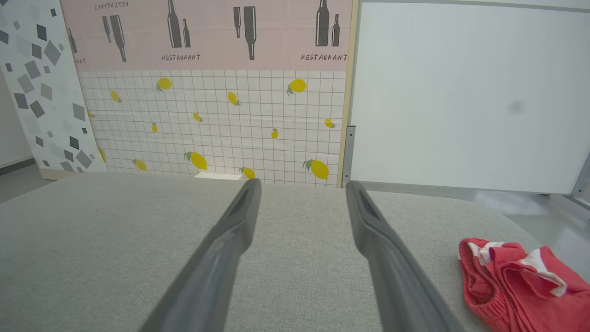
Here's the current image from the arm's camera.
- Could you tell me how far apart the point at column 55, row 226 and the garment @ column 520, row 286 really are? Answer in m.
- About 0.644 m
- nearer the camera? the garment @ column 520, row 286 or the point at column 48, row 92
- The garment @ column 520, row 286
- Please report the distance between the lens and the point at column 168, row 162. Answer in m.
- About 1.146 m
